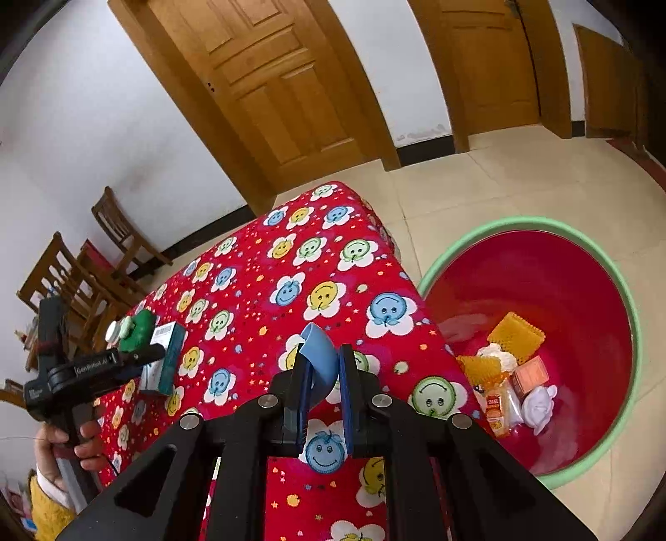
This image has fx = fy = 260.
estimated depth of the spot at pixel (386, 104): 105.6 centimetres
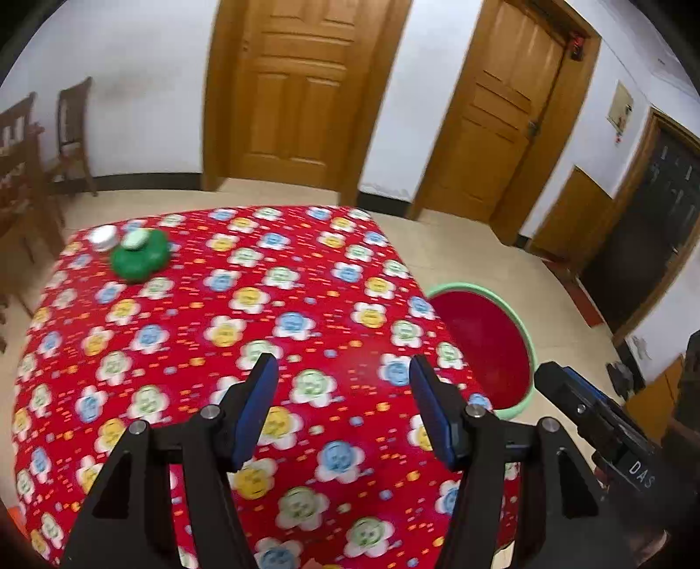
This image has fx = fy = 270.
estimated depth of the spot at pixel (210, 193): 145.8 centimetres
